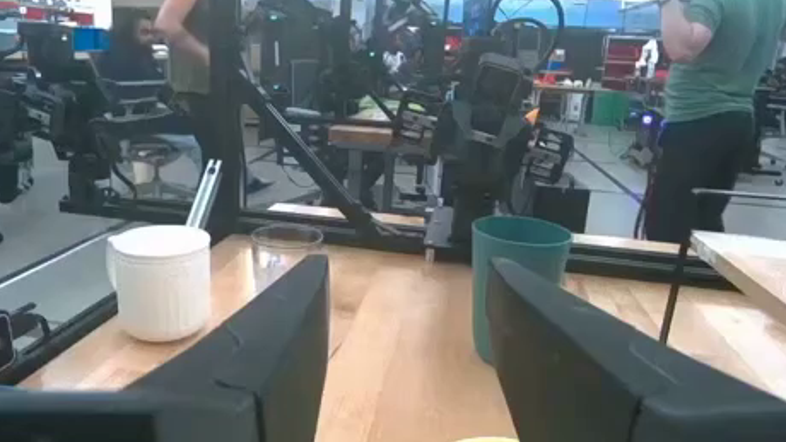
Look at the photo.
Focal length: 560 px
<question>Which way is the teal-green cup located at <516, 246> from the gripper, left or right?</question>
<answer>Right, that's it.</answer>
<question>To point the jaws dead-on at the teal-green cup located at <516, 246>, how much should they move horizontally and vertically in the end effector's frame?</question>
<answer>Go 4.7 inches right and 5.3 inches down.</answer>
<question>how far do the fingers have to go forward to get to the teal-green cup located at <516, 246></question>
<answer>About 12.5 inches.</answer>
